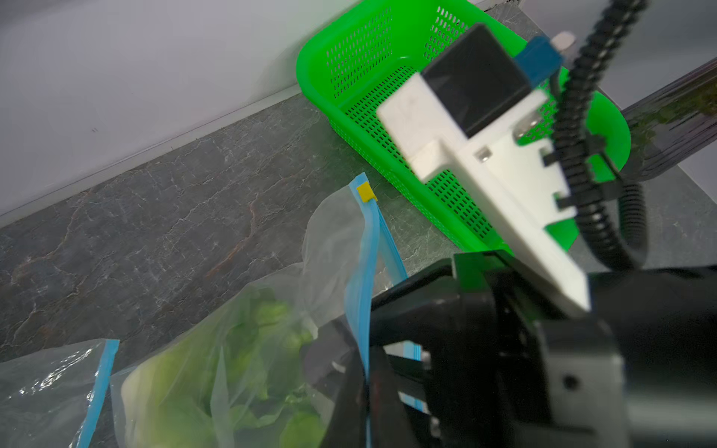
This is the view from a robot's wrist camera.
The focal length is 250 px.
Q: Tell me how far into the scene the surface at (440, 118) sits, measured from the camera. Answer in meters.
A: 0.082
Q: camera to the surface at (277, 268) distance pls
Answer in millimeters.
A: 332
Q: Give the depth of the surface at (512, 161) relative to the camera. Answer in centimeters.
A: 8.1
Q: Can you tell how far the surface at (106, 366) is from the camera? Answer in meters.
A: 0.252
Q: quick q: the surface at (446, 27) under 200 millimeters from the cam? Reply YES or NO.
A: NO
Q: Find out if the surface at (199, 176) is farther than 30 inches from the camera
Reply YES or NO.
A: NO
